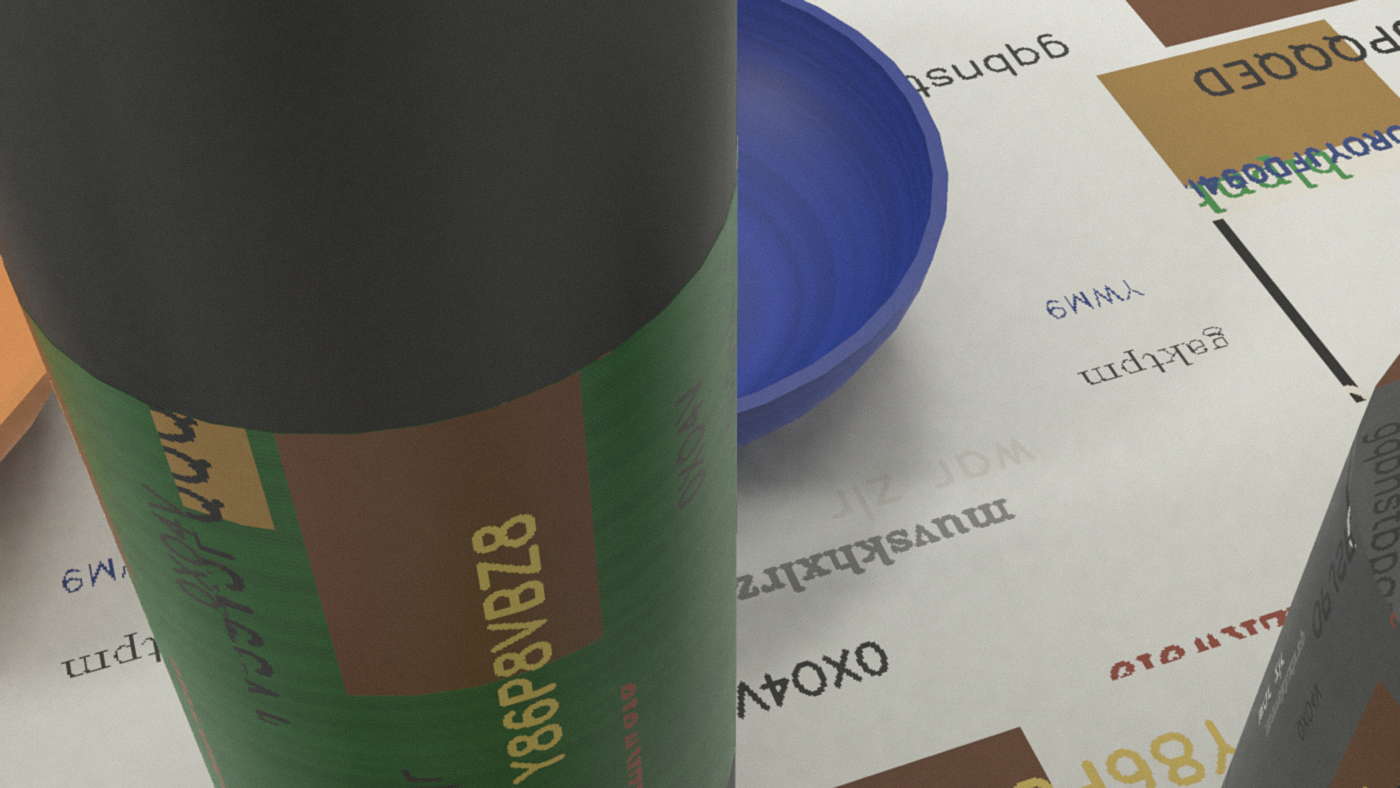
Guess how far pixel (72, 291) is from the lens.
[1] 237 mm
[2] 165 mm
Answer: [2] 165 mm
depth of pixel (854, 287)
[1] 372 mm
[2] 181 mm
Answer: [1] 372 mm
Is it pixel (724, 425) or pixel (730, 97) that's closer to the camera?
[1] pixel (730, 97)
[2] pixel (724, 425)
Answer: [1] pixel (730, 97)
If you measured straight from pixel (730, 97) to pixel (832, 8) with a ruler, what would you get?
[1] 287 mm
[2] 537 mm
Answer: [1] 287 mm
Can you see whether pixel (1378, 622) or pixel (832, 8) is farther from the camera?
[1] pixel (1378, 622)
[2] pixel (832, 8)
Answer: [2] pixel (832, 8)
In this picture, how far from the camera is pixel (520, 331)?
[1] 166 mm
[2] 79 mm
[3] 38 mm
[4] 349 mm
Answer: [1] 166 mm
